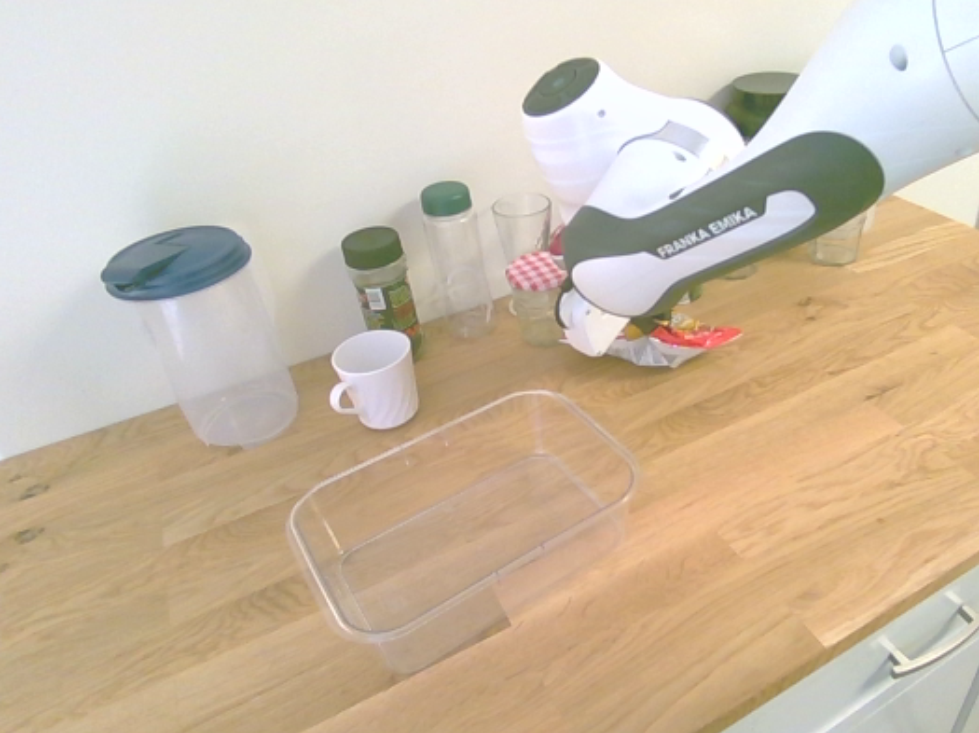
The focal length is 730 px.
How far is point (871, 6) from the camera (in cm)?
36.2
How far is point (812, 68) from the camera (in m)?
0.391
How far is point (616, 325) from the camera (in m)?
0.725
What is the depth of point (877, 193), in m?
0.390
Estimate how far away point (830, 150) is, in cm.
37.4
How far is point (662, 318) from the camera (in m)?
0.827
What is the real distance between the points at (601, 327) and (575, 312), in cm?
3.9
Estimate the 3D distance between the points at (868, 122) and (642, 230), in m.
0.156
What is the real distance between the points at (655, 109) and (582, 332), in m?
0.226
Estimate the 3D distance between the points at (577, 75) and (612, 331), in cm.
25.3
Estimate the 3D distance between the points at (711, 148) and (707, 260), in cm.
11.5
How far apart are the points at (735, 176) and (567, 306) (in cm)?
28.7
